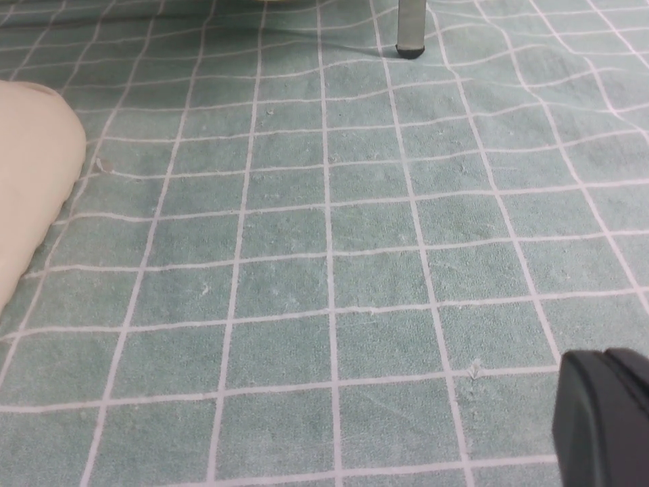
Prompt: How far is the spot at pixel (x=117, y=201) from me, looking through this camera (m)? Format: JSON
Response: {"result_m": 0.359}

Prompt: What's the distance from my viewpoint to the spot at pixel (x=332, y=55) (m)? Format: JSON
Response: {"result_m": 0.475}

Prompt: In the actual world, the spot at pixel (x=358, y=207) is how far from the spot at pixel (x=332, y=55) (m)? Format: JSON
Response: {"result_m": 0.184}

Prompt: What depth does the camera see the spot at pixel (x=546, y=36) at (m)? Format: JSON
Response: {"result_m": 0.473}

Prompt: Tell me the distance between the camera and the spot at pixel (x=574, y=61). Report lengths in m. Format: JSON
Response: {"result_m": 0.427}

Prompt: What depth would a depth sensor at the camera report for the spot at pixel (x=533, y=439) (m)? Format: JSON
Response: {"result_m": 0.232}

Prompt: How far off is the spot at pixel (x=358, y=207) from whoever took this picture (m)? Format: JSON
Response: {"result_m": 0.340}

